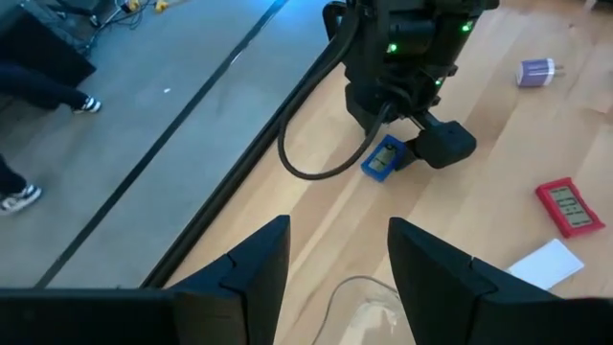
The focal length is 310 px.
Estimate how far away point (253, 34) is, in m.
2.023
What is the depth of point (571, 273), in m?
0.313
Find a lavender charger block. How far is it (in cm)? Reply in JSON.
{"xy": [537, 71], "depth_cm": 40.8}
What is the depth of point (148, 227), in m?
1.567
